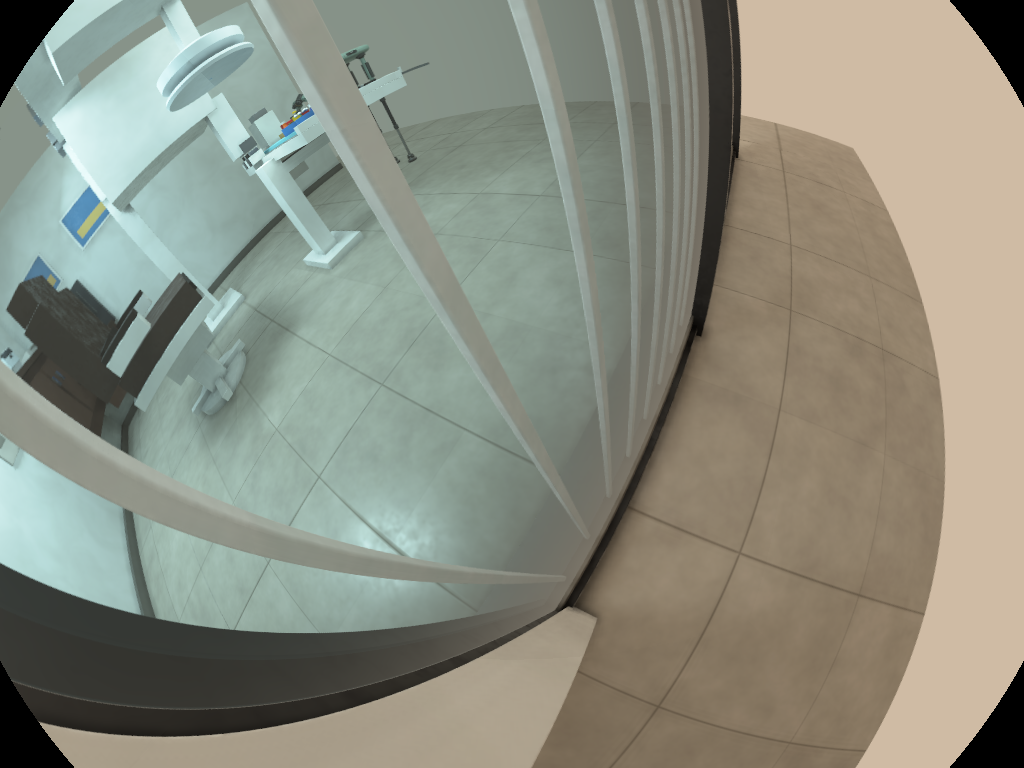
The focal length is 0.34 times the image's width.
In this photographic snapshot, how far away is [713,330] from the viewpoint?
1.060 m

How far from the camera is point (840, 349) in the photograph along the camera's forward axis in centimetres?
86.3

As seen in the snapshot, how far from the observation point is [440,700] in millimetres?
136

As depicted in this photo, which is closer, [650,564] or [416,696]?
[416,696]

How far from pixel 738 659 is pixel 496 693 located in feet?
2.751

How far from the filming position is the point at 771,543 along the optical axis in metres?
0.681

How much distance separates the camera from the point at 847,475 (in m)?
0.675

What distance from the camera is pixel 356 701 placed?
0.385 feet

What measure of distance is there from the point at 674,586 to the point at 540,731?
2.479 feet

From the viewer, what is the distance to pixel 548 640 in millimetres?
363

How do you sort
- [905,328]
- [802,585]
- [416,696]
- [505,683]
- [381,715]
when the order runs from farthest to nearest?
[905,328] > [802,585] > [505,683] > [416,696] > [381,715]

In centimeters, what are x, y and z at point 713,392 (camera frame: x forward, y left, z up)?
(95.3, -61.6, -2.6)

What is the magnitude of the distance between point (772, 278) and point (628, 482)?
105.1 centimetres

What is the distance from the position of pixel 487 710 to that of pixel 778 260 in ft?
5.515

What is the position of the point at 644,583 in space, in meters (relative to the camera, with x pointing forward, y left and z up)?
(0.743, -0.334, -0.503)

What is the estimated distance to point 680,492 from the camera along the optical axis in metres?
0.838

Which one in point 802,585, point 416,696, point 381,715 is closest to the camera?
point 381,715

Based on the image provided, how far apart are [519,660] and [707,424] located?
0.874 m

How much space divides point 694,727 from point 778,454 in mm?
787

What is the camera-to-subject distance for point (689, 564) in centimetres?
73.3

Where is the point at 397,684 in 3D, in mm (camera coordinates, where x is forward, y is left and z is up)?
(155, 72, -189)

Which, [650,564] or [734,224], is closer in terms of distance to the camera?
[650,564]
